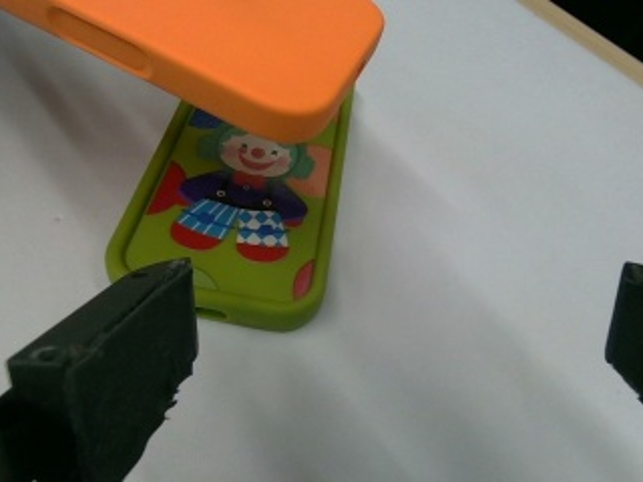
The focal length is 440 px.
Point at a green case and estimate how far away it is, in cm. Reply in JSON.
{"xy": [232, 207], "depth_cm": 16.7}
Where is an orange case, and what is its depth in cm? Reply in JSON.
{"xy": [262, 59], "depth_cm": 10.7}
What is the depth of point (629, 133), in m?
0.285
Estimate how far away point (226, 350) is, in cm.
14.8
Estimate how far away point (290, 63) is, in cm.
11.0
